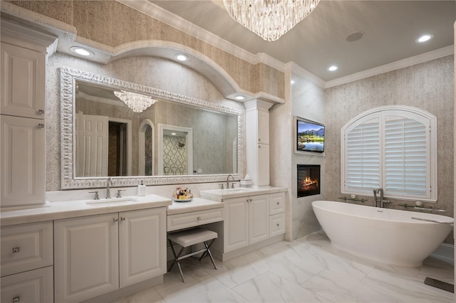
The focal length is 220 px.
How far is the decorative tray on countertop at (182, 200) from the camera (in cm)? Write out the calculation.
Edges: (173, 200), (192, 199)
Real size ~ 24.3 cm
Apparent size = sqrt((192 - 173)**2 + (200 - 199)**2) = 19 px
Depth = focal length * real size / apparent size = 220 * 24.3 / 19 = 281.4 cm
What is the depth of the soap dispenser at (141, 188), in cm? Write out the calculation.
Edges: (141, 180), (141, 196)
Real size ~ 18.5 cm
Apparent size = 196 - 180 = 16 px
Depth = focal length * real size / apparent size = 220 * 18.5 / 16 = 254.4 cm
